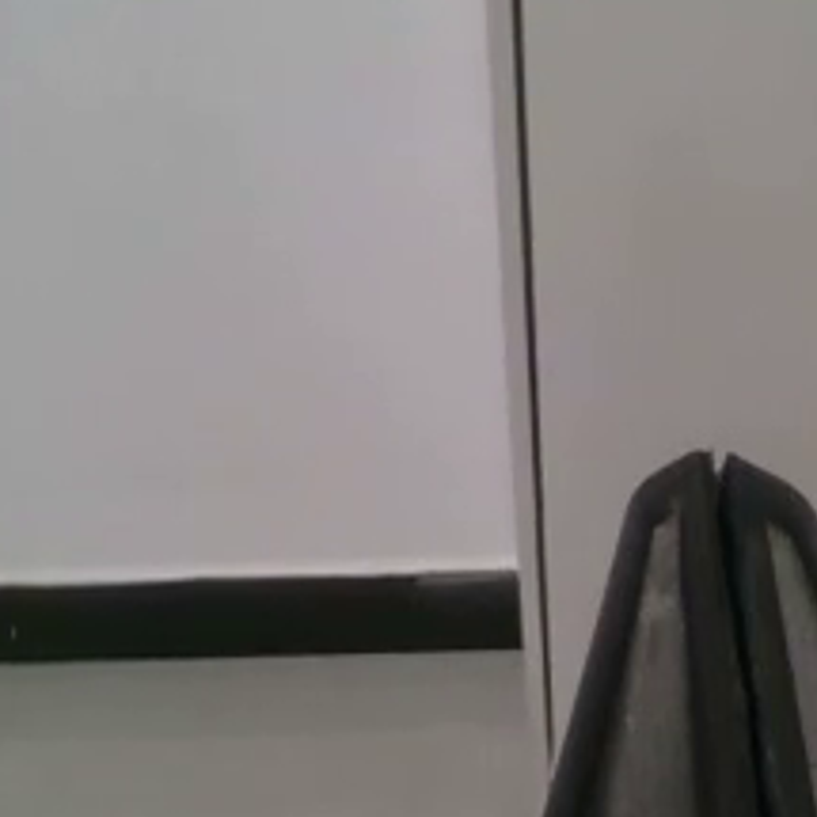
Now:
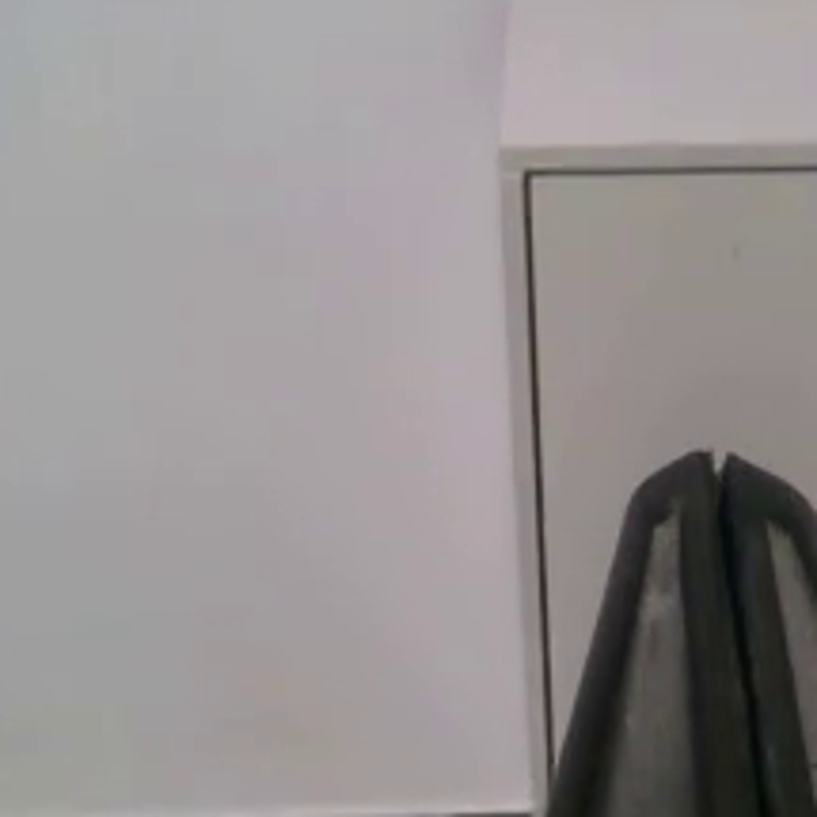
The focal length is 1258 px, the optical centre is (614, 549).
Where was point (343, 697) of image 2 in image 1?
[291, 409]
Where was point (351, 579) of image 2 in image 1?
[296, 238]
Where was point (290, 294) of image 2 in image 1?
out of view
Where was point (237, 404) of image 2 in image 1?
out of view
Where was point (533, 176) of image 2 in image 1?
out of view
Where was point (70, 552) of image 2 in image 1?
out of view
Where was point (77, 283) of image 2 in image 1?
out of view
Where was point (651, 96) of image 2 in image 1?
out of view
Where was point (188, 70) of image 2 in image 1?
out of view
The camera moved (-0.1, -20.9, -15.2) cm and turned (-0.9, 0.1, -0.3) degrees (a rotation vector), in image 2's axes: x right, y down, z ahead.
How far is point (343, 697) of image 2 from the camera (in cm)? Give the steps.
Same point in image 1: (291, 409)
Lens distortion: small
Corrected for the turn = (291, 409) rotated by (0.9, -0.1, 0.3) degrees = (289, 387)
Disparity in y = 387 − 697 = -310 px
Pixels from centre = 387 − 549 = -162 px
Depth = (focal length × move down − pixels from centre × move ahead) / disparity = (1258 × (-20.9) − (-162) × (-15.2)) / (-310) = (-26292.2 − 2462.4) / (-310) = -28754.6 / (-310) = 92.8 cm
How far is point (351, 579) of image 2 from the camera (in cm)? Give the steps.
Same point in image 1: (296, 238)
Lens distortion: small
Corrected for the turn = (296, 238) rotated by (0.9, -0.1, 0.3) degrees = (294, 215)
Disparity in y = 215 − 579 = -364 px
Pixels from centre = 215 − 549 = -334 px
Depth = (focal length × move down − pixels from centre × move ahead) / disparity = (1258 × (-20.9) − (-334) × (-15.2)) / (-364) = (-26292.2 − 5076.8) / (-364) = -31369 / (-364) = 86.2 cm
